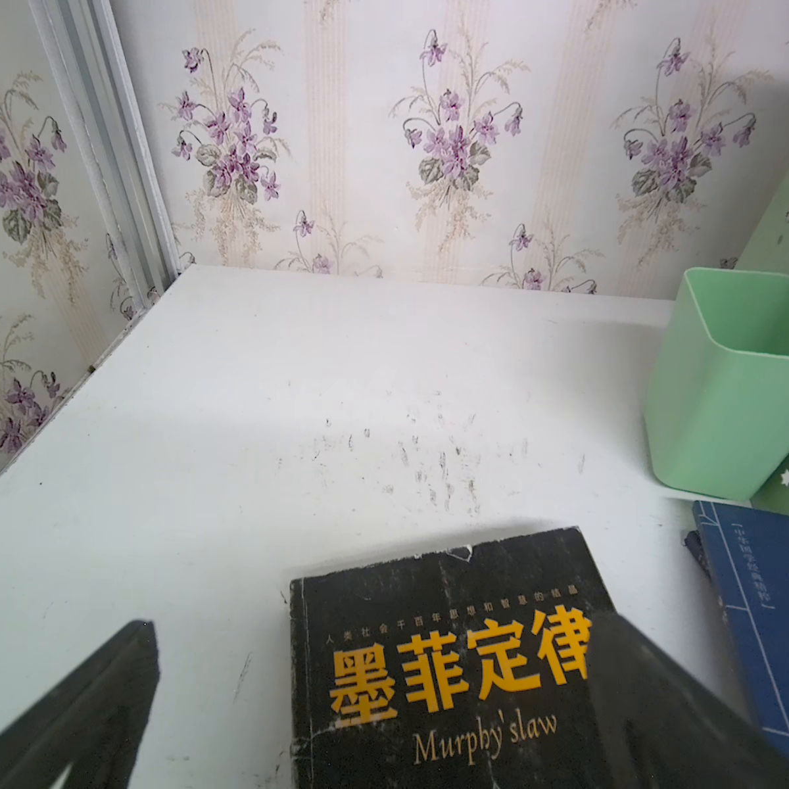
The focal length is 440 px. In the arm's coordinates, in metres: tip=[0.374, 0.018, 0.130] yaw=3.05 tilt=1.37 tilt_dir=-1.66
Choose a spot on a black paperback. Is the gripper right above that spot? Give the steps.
Black paperback: pixel (442, 682)
Where the gripper would land: below the picture
Gap right in the picture: about 0.027 m
Gap up in the picture: about 0.032 m
Picture right, in the arm's axes = (cos(yaw), sin(yaw)) = (cos(3.05), sin(3.05)) = (-0.996, 0.091)
Picture up, in the arm's axes = (-sin(yaw), cos(yaw)) = (-0.091, -0.996)
Move = gap right * picture right + gap up * picture up = 0.027 * (-0.996, 0.091) + 0.032 * (-0.091, -0.996) = (-0.030, -0.029) m
Goal = tip + move = (0.374, 0.018) + (-0.030, -0.029) = (0.344, -0.011) m
Length of the move = sqrt((-0.030)^2 + (-0.029)^2) = 0.042 m
Lined up (within 0.02 m)? 0.042 >= 0.02, so no
